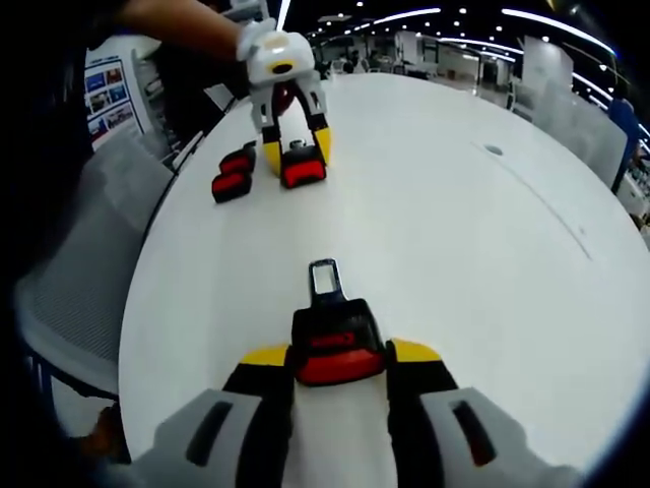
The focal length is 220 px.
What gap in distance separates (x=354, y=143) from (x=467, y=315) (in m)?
0.284

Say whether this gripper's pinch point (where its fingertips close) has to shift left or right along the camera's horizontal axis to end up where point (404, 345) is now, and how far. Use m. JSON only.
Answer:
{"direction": "right", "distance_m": 0.031}

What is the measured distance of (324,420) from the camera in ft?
0.316

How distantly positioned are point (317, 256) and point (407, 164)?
178 mm

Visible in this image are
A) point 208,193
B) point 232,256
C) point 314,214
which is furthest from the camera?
point 208,193

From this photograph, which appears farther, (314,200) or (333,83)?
(333,83)

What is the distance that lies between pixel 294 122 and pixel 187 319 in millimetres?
456

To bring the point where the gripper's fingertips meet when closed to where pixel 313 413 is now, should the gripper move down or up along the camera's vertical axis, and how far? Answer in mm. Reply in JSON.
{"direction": "down", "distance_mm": 35}

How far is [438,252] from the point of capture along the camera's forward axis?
0.160 m

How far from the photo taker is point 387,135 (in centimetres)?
31.7

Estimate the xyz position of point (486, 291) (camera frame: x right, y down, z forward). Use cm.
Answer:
(11.8, 3.2, 13.2)

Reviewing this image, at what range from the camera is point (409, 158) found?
10.25 inches

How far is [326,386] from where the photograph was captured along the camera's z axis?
11.1 cm

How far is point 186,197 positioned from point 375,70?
5.714 m

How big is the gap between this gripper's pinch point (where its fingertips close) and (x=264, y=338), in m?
0.052

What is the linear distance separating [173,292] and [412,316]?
0.708 ft

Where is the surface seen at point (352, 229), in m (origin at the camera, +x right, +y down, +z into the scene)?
(0.018, -0.018, 0.188)

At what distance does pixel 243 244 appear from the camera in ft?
0.638

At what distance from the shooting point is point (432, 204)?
19.7 cm

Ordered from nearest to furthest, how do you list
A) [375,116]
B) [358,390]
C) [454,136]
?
[358,390]
[454,136]
[375,116]

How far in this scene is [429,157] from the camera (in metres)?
0.260

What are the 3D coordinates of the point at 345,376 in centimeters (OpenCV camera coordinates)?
(0.7, 6.6, 9.8)

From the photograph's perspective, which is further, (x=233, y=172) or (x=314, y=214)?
(x=233, y=172)

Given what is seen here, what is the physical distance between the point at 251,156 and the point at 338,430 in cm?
33.2

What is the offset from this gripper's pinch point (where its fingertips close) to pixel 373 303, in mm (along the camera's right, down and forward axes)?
(24, -25, 17)

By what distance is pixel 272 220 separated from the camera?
210 mm

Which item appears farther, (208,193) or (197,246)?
(208,193)
